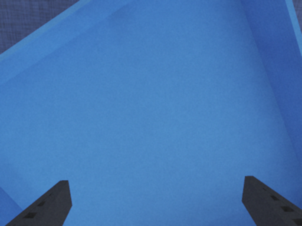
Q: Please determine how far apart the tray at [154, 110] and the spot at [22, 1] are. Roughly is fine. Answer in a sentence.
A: The spot at [22, 1] lies at a distance from the tray at [154, 110] of about 127 millimetres.
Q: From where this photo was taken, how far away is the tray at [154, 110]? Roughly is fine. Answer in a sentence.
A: The camera sees the tray at [154, 110] at a depth of 163 millimetres.
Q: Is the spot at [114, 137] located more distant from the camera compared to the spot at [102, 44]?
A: yes
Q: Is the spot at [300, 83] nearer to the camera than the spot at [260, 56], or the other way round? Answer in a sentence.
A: Of the spot at [260, 56] and the spot at [300, 83], nearest the camera position is the spot at [300, 83].
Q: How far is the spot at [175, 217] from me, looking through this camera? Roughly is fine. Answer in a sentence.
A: The estimated depth of the spot at [175, 217] from the camera is 201 millimetres.
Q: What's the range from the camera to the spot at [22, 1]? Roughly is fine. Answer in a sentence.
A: The spot at [22, 1] is at a depth of 141 millimetres.
